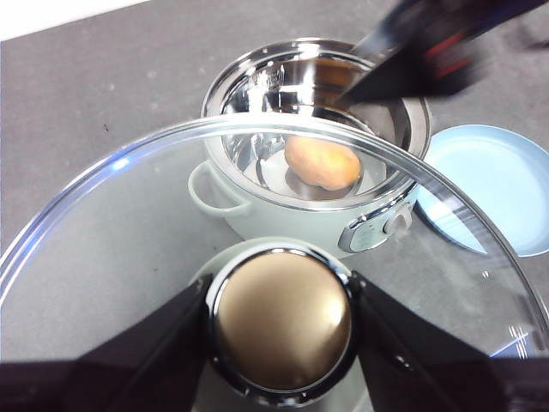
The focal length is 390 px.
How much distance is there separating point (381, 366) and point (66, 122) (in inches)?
24.77

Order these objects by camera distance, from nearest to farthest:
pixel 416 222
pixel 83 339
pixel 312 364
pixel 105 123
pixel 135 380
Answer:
pixel 135 380 < pixel 312 364 < pixel 83 339 < pixel 416 222 < pixel 105 123

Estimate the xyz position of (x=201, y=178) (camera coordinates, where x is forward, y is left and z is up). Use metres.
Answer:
(0.394, 0.081, 0.028)

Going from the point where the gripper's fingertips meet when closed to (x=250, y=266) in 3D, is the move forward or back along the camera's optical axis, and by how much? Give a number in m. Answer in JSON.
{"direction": "back", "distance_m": 0.025}

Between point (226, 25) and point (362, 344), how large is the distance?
0.705 m

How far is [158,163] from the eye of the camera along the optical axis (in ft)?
1.802

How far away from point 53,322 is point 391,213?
1.259ft

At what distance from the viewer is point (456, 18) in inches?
9.34

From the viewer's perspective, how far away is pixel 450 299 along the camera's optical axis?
446 millimetres

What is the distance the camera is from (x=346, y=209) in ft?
1.159

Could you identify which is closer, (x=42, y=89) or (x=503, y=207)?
(x=503, y=207)

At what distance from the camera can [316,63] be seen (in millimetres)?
478

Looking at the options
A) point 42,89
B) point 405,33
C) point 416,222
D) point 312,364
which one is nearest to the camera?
point 312,364

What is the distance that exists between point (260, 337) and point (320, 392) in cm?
2.0

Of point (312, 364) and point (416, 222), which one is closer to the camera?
point (312, 364)

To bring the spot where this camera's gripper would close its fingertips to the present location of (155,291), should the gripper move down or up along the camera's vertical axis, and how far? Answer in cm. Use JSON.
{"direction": "down", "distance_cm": 7.2}

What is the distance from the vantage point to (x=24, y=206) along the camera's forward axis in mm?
515

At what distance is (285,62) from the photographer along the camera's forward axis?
0.469 m

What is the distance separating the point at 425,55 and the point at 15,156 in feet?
1.843

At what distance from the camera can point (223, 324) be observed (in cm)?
10.3

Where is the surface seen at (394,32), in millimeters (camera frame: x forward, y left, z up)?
(273, -79, 122)

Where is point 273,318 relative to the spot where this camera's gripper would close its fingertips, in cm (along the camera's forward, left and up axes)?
(-3.0, 0.2, -0.3)

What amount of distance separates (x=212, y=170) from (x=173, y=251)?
14.3 cm

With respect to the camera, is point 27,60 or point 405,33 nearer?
point 405,33

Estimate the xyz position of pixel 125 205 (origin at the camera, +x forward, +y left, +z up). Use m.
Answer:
(0.514, 0.204, 0.001)

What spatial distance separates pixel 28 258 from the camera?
0.151m

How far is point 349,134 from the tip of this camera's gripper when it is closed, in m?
0.086
